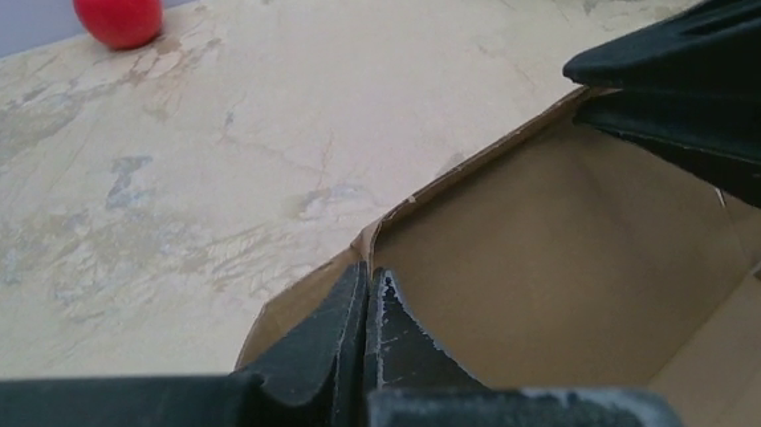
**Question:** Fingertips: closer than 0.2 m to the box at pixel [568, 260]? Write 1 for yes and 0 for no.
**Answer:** 1

